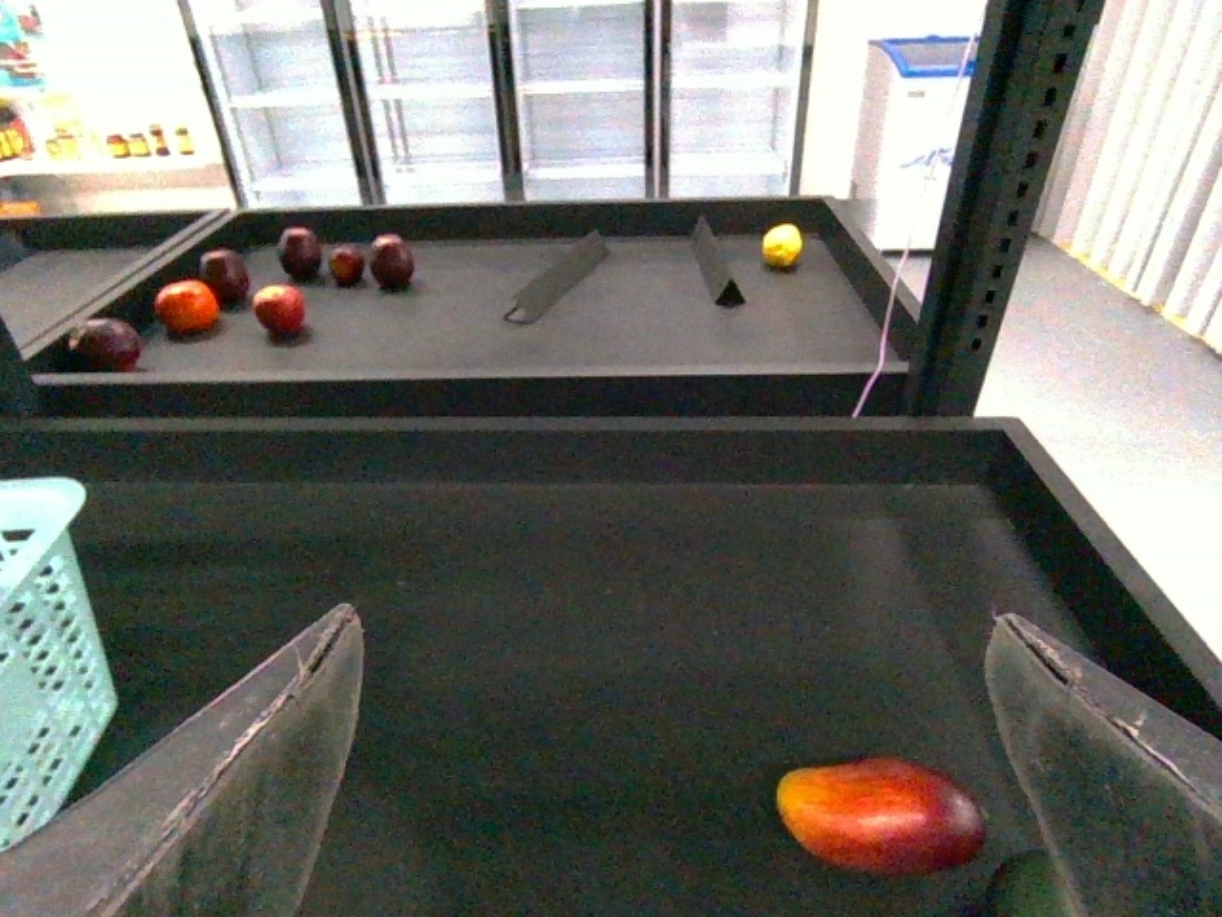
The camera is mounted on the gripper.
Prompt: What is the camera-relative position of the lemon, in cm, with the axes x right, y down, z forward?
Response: (31.0, -41.0, 136.5)

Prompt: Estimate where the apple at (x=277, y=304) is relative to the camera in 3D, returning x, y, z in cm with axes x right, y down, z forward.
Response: (-51.6, -25.2, 117.0)

